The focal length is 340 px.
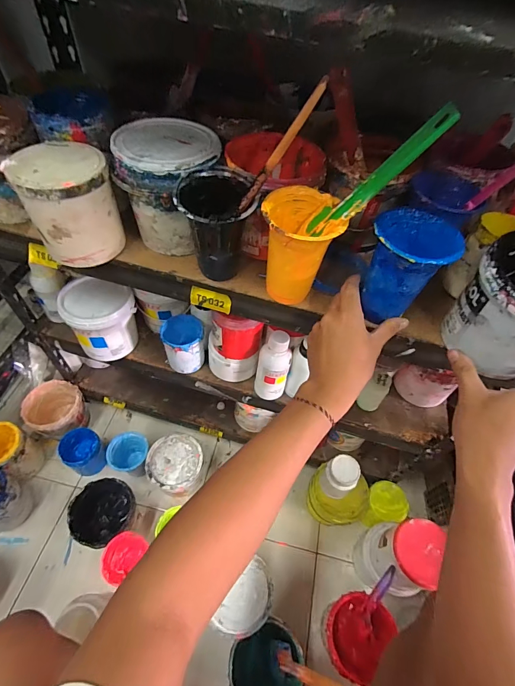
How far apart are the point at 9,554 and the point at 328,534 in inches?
27.63

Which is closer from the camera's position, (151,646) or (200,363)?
(151,646)

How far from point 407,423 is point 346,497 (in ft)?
0.708

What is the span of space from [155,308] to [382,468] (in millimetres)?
624

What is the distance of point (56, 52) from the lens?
0.565 metres

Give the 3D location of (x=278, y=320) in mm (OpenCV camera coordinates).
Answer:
(29, -31, 467)

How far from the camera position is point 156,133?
1.339ft

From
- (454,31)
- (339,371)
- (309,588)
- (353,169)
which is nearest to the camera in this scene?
(454,31)

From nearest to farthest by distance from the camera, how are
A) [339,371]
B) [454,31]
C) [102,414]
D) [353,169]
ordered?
[454,31]
[339,371]
[353,169]
[102,414]

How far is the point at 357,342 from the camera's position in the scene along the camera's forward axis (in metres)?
0.355

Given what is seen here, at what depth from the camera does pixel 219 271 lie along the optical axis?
1.422ft

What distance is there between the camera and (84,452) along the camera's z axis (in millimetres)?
777

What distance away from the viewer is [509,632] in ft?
0.917

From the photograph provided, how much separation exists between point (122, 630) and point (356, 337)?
30.7 centimetres

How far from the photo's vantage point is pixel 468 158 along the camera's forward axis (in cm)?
42.8

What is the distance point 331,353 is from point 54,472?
0.813 meters

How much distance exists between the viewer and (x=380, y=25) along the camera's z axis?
0.702 ft

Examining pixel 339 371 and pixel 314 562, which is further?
pixel 314 562

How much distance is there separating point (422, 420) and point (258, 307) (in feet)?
1.339

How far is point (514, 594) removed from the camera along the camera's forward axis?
0.291 m

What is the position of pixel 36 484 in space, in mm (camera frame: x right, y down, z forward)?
(-522, 335, 793)

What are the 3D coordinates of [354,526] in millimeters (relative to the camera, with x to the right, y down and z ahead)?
(230, 434, 792)

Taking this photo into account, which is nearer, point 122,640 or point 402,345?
point 122,640
